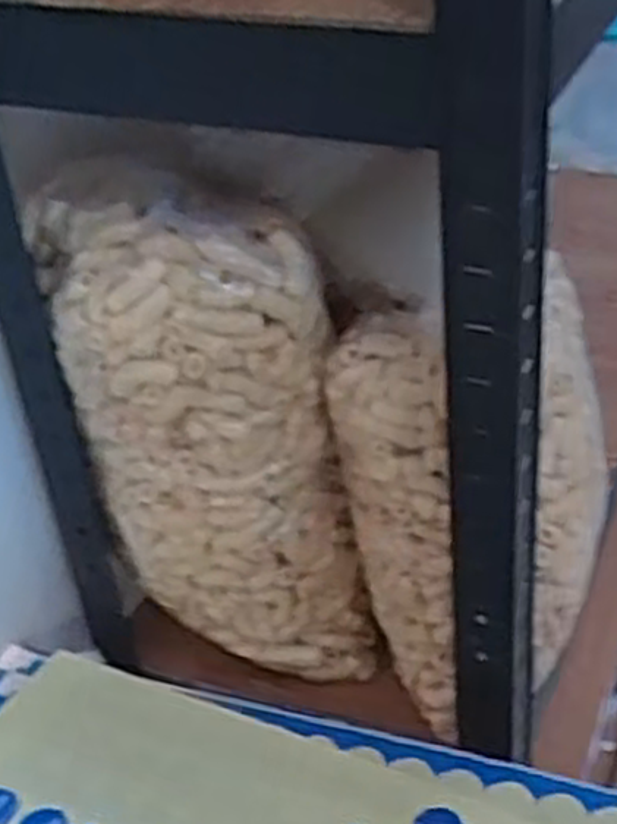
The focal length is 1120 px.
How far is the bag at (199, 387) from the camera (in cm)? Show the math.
Edges: (137, 161), (284, 672)
True span: about 31.9 cm
Apparent span = sqrt((284 - 137)^2 + (672 - 161)^2) = 532 px
Depth = focal length * true span / apparent span = 1120 * 31.9 / 532 = 67.2 cm
